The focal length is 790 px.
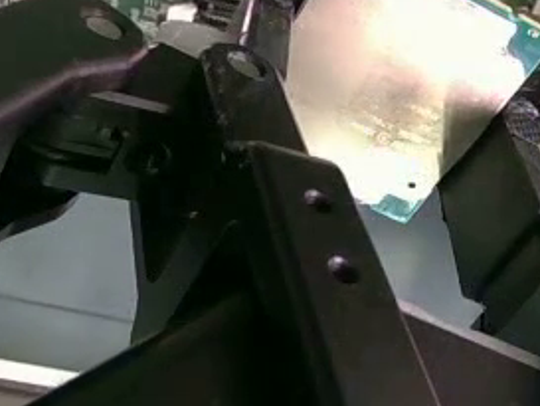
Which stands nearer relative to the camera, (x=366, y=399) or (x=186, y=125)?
(x=366, y=399)

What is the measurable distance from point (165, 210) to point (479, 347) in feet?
0.151

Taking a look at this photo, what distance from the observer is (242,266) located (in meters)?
0.088

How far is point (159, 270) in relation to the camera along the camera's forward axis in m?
0.107

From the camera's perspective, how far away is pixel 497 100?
14.3cm

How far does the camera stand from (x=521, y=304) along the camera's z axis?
116mm

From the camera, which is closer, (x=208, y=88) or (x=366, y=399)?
(x=366, y=399)

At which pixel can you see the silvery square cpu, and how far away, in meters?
[406, 84], 0.141 meters

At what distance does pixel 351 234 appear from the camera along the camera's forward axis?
0.281 feet

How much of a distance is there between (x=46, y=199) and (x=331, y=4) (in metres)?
0.060

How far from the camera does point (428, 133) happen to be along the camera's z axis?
0.146m

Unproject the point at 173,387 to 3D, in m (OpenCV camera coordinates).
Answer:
(-0.008, 0.016, 0.070)

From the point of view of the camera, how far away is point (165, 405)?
0.225 ft

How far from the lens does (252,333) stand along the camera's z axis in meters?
0.078

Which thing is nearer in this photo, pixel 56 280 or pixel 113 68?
pixel 113 68

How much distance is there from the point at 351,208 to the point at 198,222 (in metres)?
0.021

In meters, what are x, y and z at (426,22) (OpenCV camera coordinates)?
(0.028, -0.032, 0.137)
